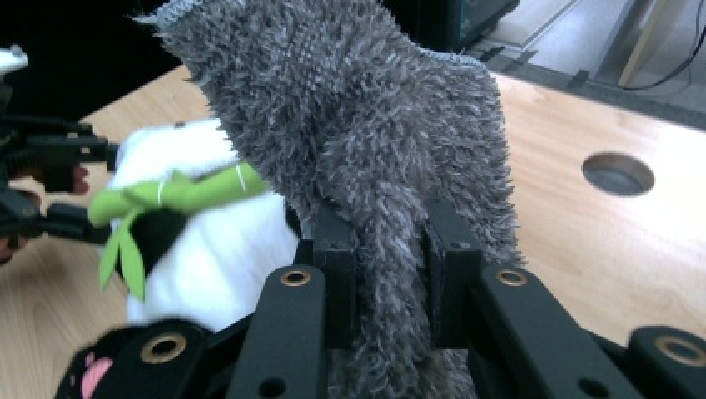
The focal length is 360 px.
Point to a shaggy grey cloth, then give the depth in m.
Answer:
(367,167), 0.088 m

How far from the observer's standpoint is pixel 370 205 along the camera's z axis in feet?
0.279

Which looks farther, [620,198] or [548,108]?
[548,108]

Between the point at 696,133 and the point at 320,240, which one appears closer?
the point at 320,240

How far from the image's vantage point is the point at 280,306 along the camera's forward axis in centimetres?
6.2

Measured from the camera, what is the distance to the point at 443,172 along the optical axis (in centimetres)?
11.9

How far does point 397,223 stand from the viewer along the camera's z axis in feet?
0.271

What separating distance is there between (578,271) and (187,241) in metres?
0.246

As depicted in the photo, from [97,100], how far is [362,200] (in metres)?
0.843

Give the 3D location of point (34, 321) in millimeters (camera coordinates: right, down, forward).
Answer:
(-249, 96, 282)

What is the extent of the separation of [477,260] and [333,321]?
3.2 centimetres

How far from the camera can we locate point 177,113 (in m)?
0.453

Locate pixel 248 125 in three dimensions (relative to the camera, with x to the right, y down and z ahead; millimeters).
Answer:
(-26, -19, 92)

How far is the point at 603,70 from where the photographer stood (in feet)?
4.554

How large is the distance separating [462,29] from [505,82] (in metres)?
1.300

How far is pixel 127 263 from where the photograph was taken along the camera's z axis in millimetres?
166

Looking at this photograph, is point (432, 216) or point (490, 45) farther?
point (490, 45)

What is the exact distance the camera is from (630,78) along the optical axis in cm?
131.9
